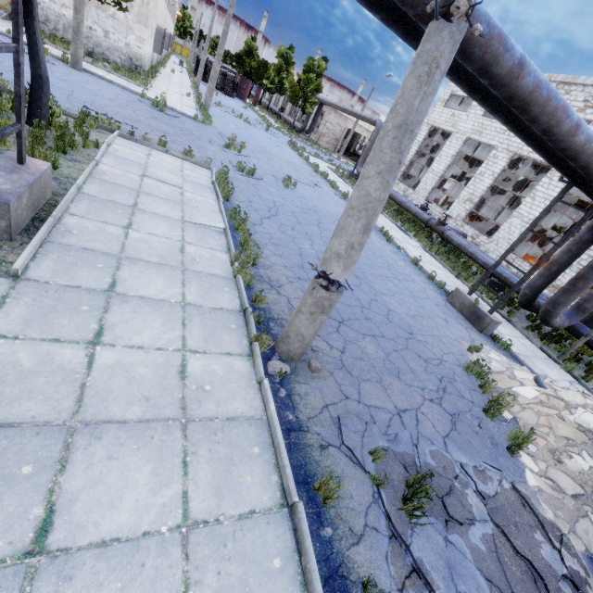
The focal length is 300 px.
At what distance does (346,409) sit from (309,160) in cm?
2532

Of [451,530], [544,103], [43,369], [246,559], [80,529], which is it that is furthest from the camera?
[544,103]

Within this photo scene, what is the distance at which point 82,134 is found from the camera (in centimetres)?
756

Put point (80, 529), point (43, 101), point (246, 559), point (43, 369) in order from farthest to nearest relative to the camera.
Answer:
point (43, 101), point (43, 369), point (246, 559), point (80, 529)

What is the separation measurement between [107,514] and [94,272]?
3272mm

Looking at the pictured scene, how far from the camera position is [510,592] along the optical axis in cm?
334

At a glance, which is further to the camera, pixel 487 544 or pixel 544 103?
pixel 544 103

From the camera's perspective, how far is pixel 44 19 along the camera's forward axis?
1714cm

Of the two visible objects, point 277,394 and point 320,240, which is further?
point 320,240

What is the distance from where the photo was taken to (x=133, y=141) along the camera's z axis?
9711 mm

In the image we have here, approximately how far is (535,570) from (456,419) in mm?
2087

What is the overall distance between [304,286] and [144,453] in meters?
4.76

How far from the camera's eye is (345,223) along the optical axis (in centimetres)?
378

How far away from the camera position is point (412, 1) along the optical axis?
12.9 ft

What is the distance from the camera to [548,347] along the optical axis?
1196cm

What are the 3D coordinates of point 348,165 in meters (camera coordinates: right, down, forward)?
(6.96, -17.42, 39.41)

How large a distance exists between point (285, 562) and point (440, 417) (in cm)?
377

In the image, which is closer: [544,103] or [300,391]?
[300,391]

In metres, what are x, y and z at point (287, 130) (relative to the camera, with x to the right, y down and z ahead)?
(-1.19, -22.54, 40.19)

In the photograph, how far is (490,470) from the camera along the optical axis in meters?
4.73

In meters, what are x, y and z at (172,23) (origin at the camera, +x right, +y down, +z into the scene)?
(-23.71, -52.31, 56.84)

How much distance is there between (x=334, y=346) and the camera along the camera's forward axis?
18.4ft

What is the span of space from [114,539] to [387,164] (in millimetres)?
4402
